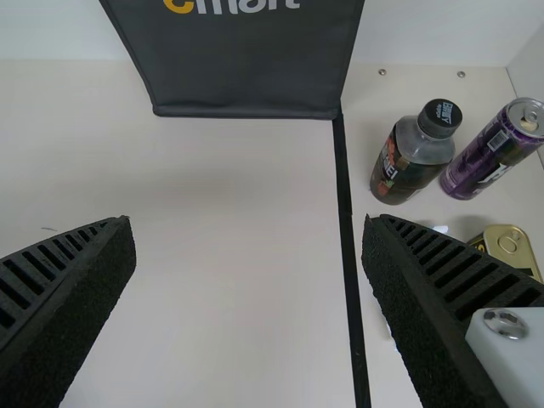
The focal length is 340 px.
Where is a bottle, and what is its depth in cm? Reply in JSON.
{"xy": [418, 149], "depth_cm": 37.1}
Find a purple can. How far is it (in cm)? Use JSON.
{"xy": [514, 133], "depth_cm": 36.4}
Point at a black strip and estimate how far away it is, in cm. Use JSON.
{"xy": [342, 172], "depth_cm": 50.7}
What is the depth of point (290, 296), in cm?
42.8
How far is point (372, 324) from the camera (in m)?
0.416
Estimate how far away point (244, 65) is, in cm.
45.2
